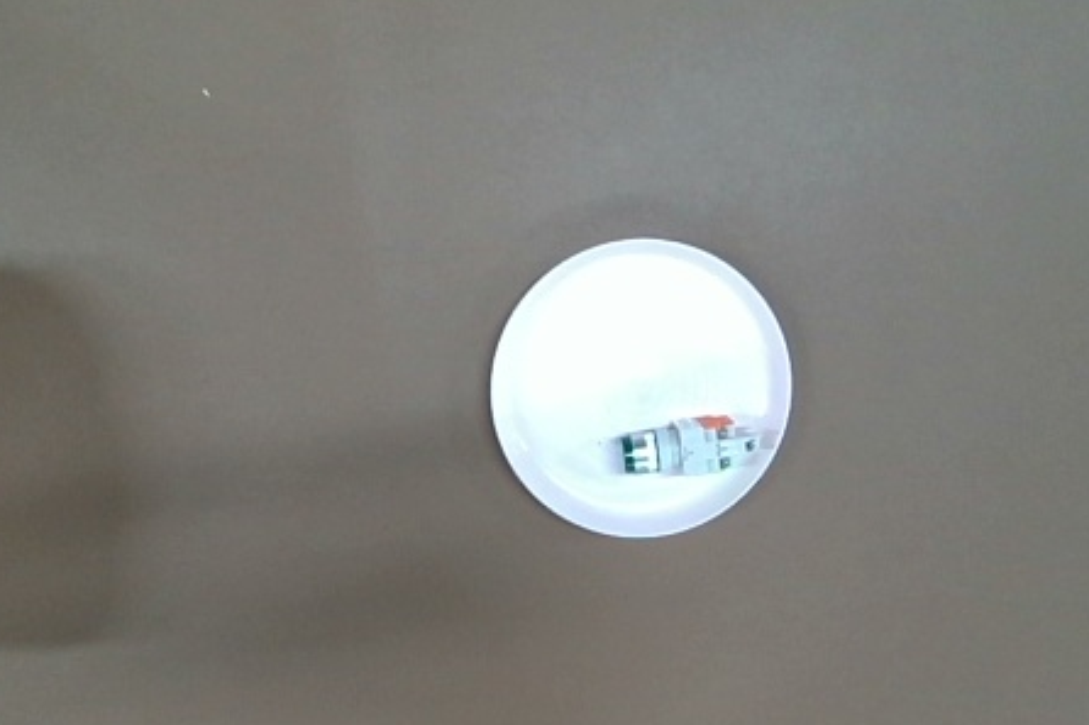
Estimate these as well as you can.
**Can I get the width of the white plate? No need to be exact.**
Approx. 7 inches.

